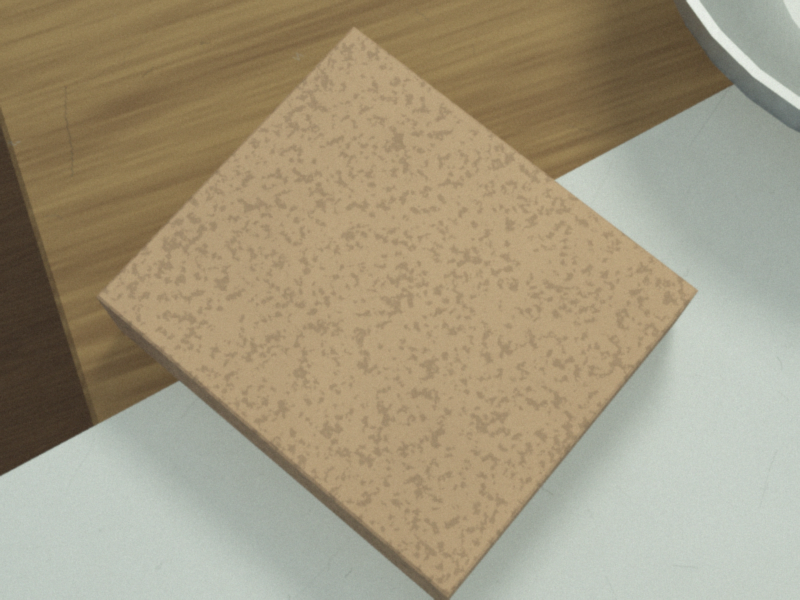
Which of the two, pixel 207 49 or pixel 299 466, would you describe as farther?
pixel 207 49

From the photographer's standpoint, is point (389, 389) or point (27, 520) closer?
point (389, 389)

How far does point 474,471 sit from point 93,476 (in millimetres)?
117

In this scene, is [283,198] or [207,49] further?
[207,49]

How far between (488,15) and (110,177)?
0.13 metres

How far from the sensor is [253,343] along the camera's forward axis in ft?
1.23

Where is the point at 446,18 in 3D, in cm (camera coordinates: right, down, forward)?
(1.5, -9.3, 44.6)

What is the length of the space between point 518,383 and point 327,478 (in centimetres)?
5.9

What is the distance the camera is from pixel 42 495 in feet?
1.31

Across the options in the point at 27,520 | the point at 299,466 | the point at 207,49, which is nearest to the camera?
the point at 299,466

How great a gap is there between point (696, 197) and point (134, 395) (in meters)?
0.18

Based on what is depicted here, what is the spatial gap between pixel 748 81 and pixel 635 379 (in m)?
0.10

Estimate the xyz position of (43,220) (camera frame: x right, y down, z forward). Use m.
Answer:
(-0.112, -0.025, 0.425)

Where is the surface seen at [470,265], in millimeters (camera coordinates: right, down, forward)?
(20, -10, 382)

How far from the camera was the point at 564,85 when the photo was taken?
0.44 metres

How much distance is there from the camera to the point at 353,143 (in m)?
0.39

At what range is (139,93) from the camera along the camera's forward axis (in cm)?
43.8

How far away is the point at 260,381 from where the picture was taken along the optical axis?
14.66 inches

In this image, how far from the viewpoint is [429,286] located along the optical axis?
381 millimetres

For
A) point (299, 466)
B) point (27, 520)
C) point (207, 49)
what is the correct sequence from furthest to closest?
point (207, 49), point (27, 520), point (299, 466)

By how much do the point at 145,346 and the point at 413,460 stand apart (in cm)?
8.9

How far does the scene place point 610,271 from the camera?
1.253 feet

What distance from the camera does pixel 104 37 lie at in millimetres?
443
